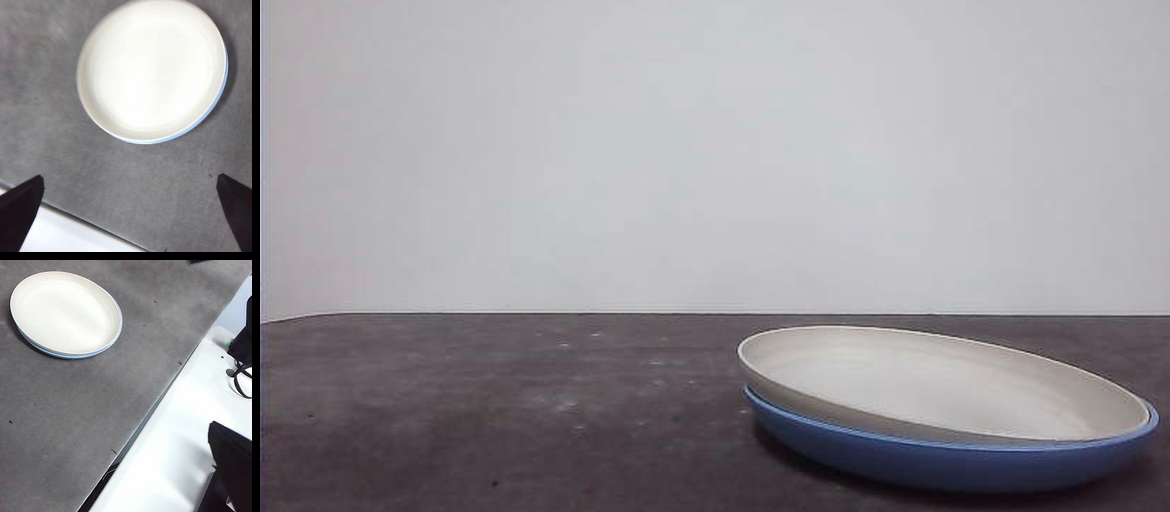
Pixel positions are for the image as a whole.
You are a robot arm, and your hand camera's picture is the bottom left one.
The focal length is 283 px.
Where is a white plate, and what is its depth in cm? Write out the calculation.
Location: (65, 313)
Endpoints: (9, 301), (121, 329)
Size in pixels = √((121 - 9)² + (329 - 301)²) = 115 px
Actual size ≈ 20.5 cm
Depth = focal length × actual size / size in pixels = 283 × 20.5 / 115 = 50.4 cm
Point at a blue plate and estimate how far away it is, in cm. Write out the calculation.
Location: (63, 353)
Endpoints: (11, 297), (120, 333)
Size in pixels = √((120 - 11)² + (333 - 297)²) = 115 px
Actual size ≈ 20.5 cm
Depth = focal length × actual size / size in pixels = 283 × 20.5 / 115 = 50.4 cm
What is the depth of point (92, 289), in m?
0.583
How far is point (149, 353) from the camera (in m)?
0.545
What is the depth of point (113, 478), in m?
0.406
